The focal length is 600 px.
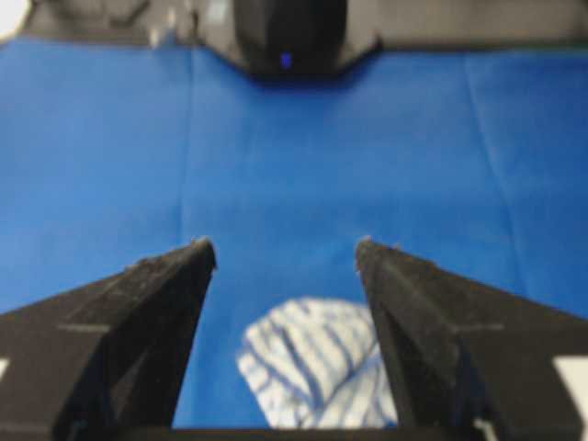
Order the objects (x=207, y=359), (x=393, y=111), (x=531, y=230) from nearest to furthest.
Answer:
(x=207, y=359) < (x=531, y=230) < (x=393, y=111)

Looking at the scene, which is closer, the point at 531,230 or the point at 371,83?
the point at 531,230

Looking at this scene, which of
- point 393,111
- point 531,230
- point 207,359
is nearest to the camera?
point 207,359

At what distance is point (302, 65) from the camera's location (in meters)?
0.605

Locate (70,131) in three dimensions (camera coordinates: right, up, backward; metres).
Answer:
(-0.210, 0.093, -0.570)

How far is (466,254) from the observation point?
48.7 centimetres

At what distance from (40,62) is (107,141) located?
143 mm

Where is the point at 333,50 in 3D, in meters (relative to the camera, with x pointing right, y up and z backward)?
(0.045, 0.186, -0.618)

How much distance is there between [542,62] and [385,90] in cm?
17.9

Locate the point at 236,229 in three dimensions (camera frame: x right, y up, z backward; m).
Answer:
(-0.045, 0.000, -0.500)

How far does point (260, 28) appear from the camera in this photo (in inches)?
23.80

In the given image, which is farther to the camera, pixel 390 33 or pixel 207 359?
pixel 390 33

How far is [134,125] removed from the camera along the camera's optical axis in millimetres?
576

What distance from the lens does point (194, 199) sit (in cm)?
52.0

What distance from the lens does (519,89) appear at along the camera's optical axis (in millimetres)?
613

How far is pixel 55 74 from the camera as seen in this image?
24.25 inches

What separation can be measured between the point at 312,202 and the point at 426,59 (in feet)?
0.785

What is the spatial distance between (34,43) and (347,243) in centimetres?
41.2

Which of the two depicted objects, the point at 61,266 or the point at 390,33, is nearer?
the point at 61,266

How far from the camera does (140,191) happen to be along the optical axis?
1.723ft

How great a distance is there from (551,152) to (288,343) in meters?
0.334

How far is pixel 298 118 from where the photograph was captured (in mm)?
584

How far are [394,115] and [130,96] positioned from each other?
0.867 ft
